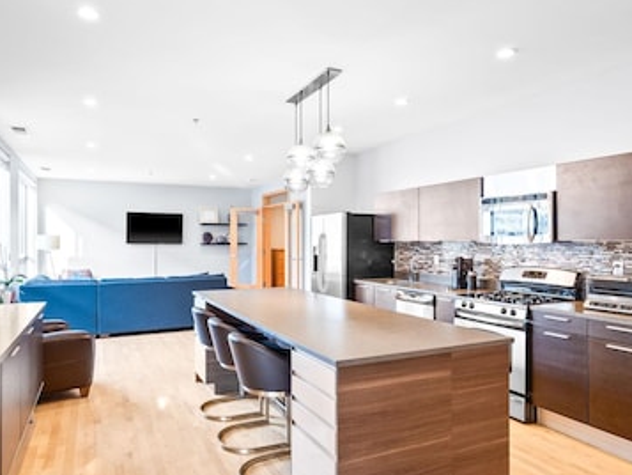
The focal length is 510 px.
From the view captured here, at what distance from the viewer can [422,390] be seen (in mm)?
2261

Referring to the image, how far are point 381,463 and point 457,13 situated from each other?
232cm

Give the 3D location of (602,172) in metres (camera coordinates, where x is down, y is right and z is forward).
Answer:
(-0.46, 2.02, 3.50)

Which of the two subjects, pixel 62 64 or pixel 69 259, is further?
pixel 69 259

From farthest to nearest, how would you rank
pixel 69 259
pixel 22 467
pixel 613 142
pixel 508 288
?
pixel 69 259, pixel 508 288, pixel 613 142, pixel 22 467

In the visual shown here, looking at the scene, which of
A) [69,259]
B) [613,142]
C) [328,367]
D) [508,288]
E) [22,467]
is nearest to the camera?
[328,367]

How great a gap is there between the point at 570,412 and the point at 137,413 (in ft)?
10.3

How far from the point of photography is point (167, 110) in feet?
16.2

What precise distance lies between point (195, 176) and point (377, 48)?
7055 millimetres

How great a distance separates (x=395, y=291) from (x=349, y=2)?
321cm

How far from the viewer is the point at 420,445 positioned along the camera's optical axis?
227cm

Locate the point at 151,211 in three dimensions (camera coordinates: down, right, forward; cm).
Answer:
(-58, -354, 1119)

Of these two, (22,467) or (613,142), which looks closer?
(22,467)

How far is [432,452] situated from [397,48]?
2.39 metres

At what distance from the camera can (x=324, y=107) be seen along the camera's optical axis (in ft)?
15.4

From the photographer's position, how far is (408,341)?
2421mm

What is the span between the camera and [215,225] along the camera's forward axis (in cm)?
1176

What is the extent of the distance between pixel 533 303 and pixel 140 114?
399cm

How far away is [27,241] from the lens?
9622 mm

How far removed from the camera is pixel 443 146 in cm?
556

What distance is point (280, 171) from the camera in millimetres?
8757

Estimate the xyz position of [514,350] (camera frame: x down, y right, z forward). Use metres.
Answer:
(0.83, 1.48, 3.79)
